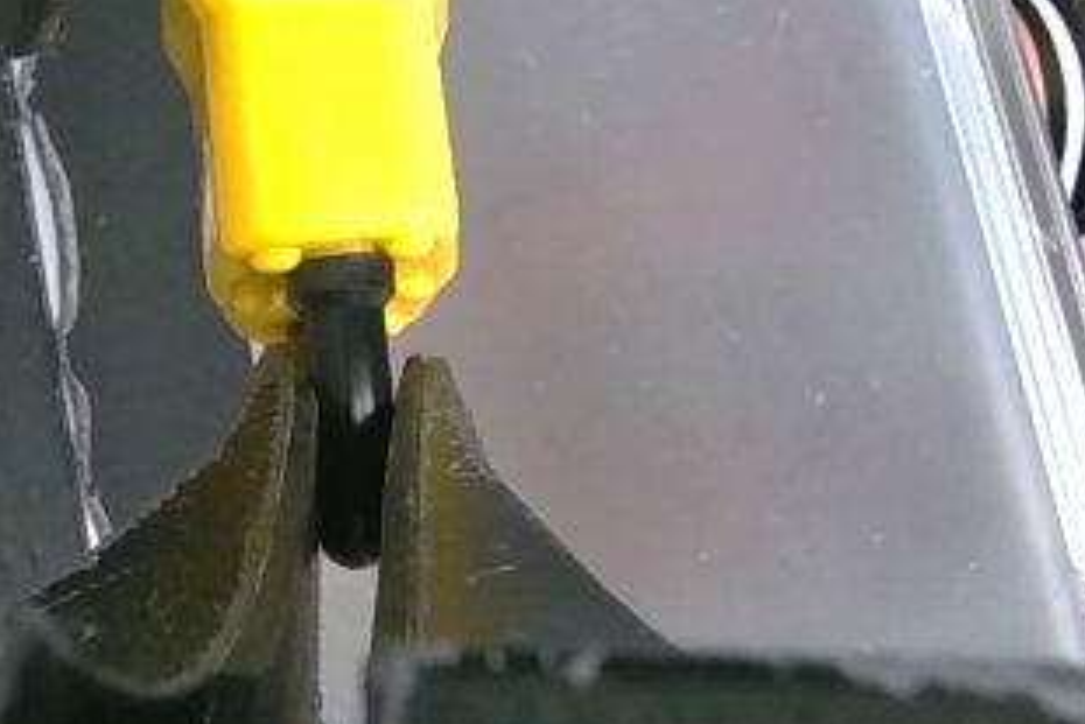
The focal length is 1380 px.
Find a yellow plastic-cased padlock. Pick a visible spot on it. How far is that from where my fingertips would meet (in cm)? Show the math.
Where the fingertips would meet: pixel (378, 385), depth ~ 14.9 cm
Yellow plastic-cased padlock: pixel (302, 1), depth ~ 12.7 cm
Ahead = object depth - fingertip depth = 12.7 - 14.9 = -2.2 cm
Right of the fingertips ~ -0.6 cm
Down from the fingertips ~ -3.8 cm
Straight-line distance = sqrt(ahead**2 + right**2 + down**2) = sqrt((-2.2)**2 + (-0.6)**2 + (-3.8)**2) = 4.4 cm
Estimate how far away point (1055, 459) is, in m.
0.61
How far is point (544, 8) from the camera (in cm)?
48.4
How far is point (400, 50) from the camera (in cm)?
12.8
